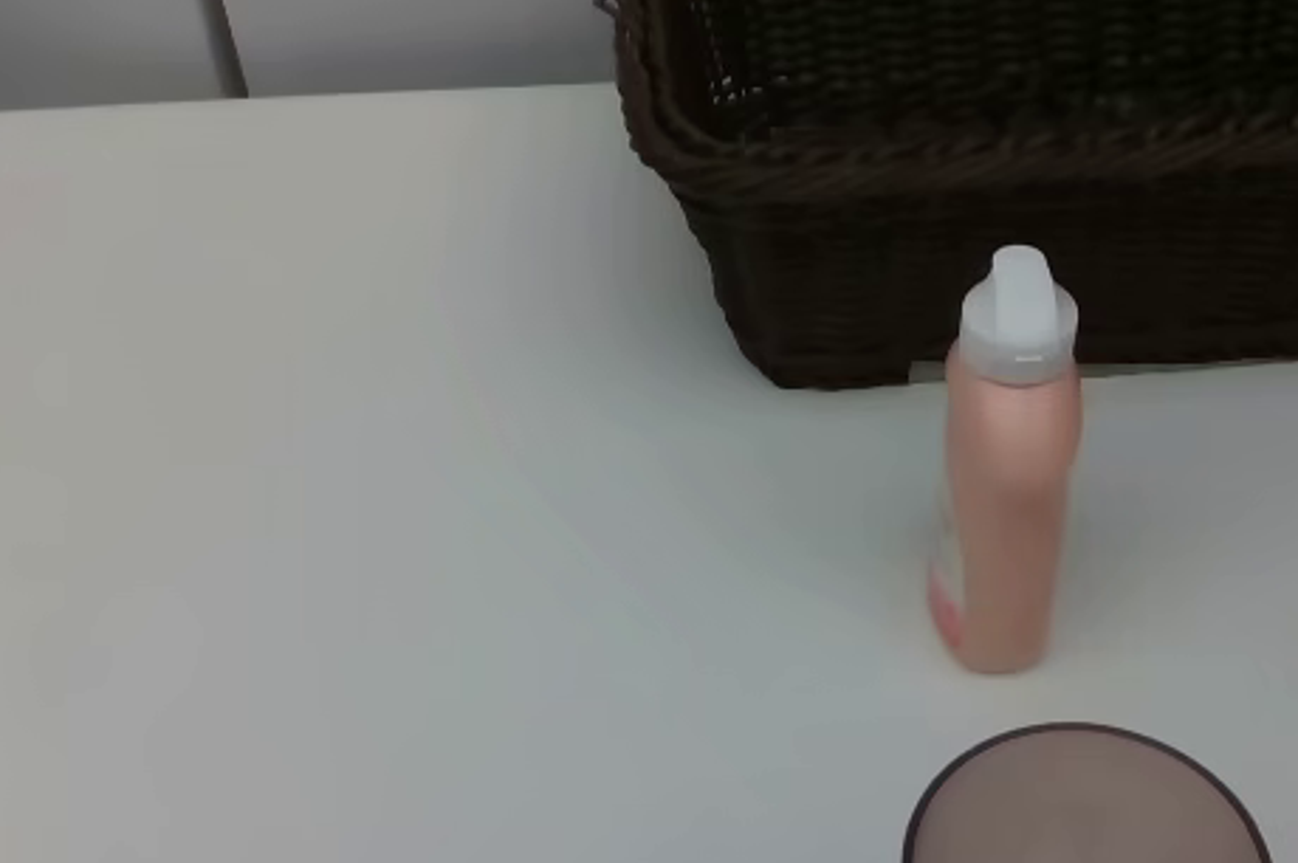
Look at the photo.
What depth does the camera see the pink bottle at? A rough figure will do.

~16 in

Depth estimate for the dark basket at column 1271, row 148, please. A rough figure will do.

~18 in

i wonder if the pink bottle is wider than 0.7 in
(Y/N)

Y

